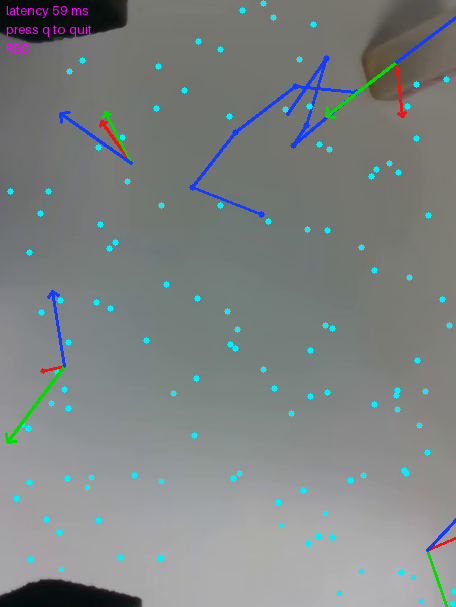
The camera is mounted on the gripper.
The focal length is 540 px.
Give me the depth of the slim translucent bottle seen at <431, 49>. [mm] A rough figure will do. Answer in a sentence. Its depth is about 321 mm.
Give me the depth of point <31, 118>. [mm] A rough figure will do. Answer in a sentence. It's roughly 244 mm from the lens.
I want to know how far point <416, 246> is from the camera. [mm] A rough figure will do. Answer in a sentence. Point <416, 246> sits about 386 mm away.
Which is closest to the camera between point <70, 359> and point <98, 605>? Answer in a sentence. The nearer one is point <98, 605>.
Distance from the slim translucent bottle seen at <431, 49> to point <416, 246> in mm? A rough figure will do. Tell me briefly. About 130 mm, straight-line.
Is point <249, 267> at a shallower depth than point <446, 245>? yes
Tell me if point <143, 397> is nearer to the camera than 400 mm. yes
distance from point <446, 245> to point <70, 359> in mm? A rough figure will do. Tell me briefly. Looks like 291 mm.
